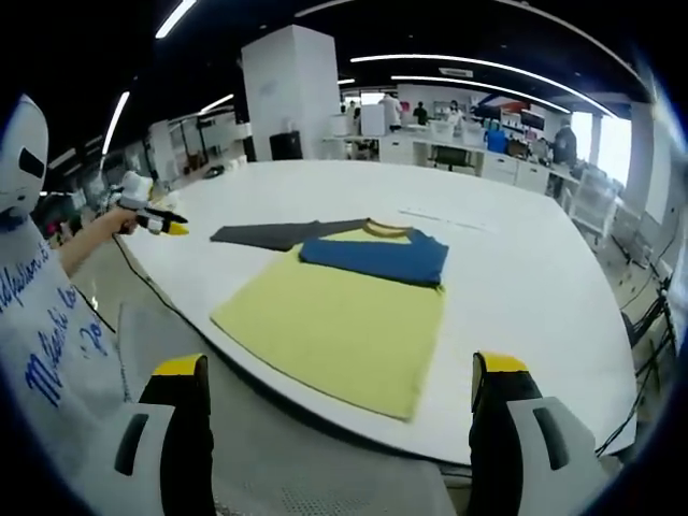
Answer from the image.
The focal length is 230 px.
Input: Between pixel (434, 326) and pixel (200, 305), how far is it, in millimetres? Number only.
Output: 438
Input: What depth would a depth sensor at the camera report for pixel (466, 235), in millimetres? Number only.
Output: 526
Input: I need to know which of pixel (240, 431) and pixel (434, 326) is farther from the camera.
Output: pixel (434, 326)
